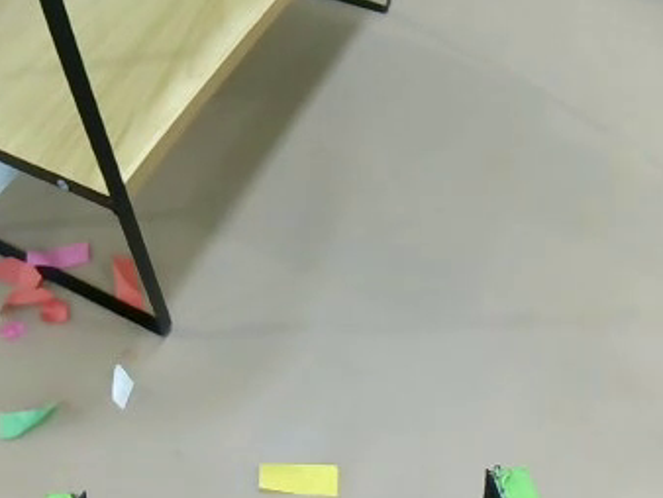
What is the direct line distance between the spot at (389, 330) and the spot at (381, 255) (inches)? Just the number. 2.4
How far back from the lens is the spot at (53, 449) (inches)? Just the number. 17.4
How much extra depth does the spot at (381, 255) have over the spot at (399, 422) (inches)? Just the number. 2.8
